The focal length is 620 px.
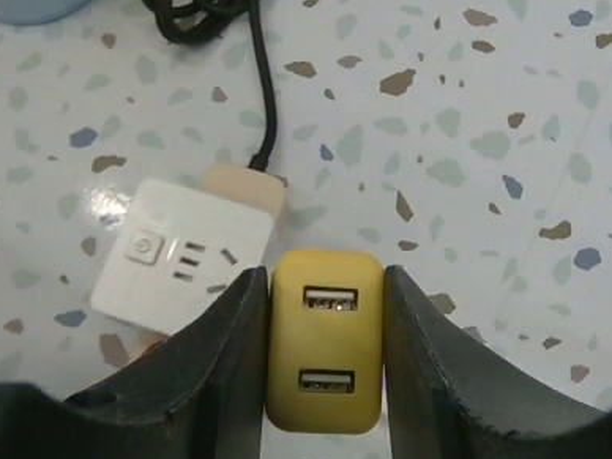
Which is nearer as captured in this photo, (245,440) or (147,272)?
(245,440)

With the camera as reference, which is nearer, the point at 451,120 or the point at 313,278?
the point at 313,278

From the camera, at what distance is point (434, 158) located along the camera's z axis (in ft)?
1.167

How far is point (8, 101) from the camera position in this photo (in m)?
0.367

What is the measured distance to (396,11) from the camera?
383mm

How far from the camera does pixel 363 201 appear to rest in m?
0.349

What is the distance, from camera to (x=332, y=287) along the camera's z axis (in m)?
0.137

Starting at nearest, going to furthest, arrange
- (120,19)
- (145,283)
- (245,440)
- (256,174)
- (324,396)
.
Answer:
(245,440) → (324,396) → (145,283) → (256,174) → (120,19)

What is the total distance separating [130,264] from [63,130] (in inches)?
5.99

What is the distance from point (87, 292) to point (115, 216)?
0.044 m

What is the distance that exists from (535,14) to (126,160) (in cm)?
26.6

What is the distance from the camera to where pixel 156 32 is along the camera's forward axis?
0.380 m

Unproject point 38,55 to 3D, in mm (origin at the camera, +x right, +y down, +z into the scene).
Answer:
(-161, -105, 376)

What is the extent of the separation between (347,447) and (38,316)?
6.87 inches

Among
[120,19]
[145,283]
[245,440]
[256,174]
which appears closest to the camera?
[245,440]

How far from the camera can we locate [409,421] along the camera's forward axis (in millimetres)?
91

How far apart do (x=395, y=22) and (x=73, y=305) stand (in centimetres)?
25.0

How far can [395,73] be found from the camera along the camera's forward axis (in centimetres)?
37.1

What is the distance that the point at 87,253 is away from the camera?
34.2 centimetres

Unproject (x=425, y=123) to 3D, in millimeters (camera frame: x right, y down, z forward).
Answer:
(70, -62, 361)

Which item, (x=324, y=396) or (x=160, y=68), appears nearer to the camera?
(x=324, y=396)

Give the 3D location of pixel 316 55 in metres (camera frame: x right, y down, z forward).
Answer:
(0.006, -0.106, 0.375)

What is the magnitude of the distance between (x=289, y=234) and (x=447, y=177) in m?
0.096
